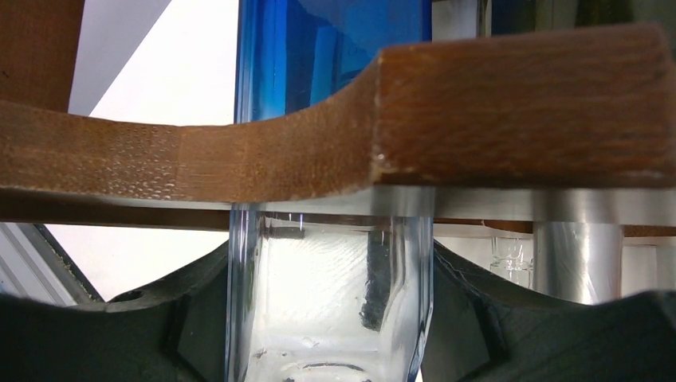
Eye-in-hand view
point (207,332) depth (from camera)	8.4 centimetres
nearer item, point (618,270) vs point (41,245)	point (618,270)
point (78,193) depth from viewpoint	6.3 centimetres
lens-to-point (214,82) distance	36.1 centimetres
